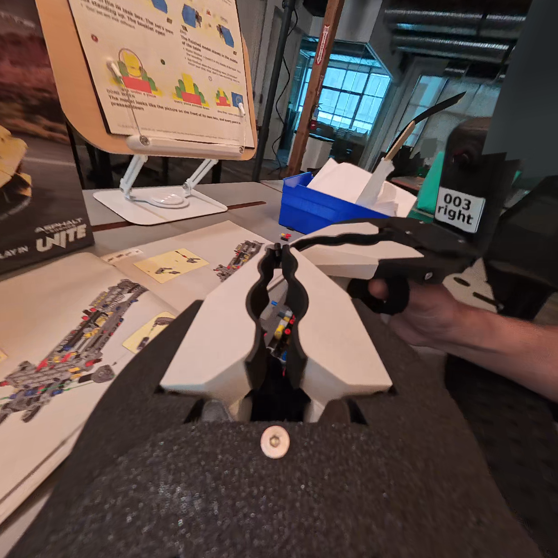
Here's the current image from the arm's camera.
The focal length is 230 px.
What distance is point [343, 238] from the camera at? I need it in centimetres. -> 18.7 centimetres
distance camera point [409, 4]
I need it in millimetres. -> 4075 millimetres
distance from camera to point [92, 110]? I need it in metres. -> 0.292 metres
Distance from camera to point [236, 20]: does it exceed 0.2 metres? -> Yes
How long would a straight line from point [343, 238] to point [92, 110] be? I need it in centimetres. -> 35.2 centimetres
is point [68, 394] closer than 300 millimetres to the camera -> Yes
